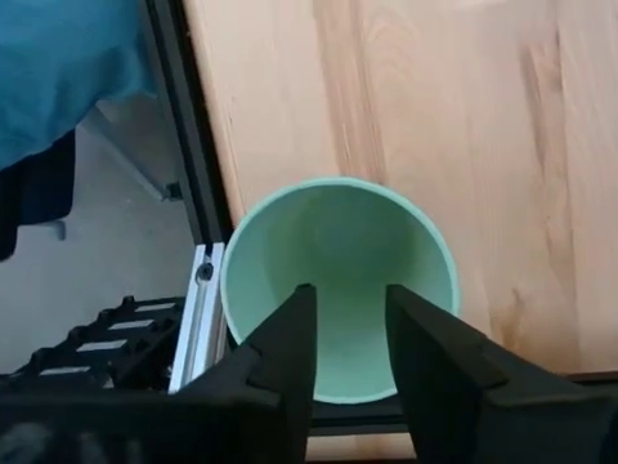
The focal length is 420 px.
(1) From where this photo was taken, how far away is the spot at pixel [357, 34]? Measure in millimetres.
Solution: approx. 221 millimetres
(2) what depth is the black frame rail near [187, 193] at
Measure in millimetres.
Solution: approx. 263 millimetres
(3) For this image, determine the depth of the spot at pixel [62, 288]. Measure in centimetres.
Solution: approx. 102.7 centimetres
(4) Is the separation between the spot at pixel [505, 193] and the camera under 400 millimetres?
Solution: yes
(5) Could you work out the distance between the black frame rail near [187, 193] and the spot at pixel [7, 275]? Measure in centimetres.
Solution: approx. 105.6 centimetres
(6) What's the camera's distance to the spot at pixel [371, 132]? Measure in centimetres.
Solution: approx. 23.2 centimetres
